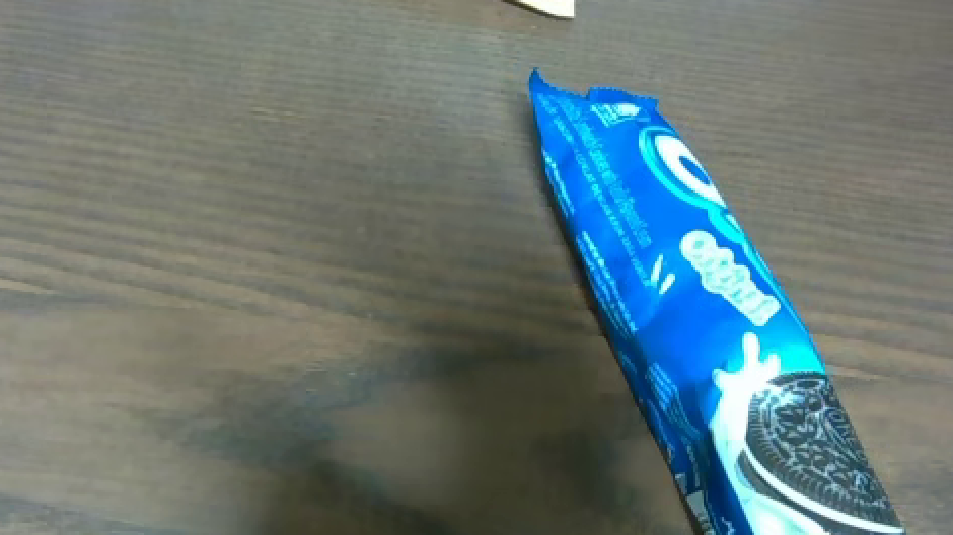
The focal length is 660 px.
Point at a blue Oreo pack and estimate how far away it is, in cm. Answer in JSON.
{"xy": [781, 489], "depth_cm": 15.6}
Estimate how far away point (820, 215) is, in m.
0.231
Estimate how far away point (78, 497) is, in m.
0.187
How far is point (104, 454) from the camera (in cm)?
19.2
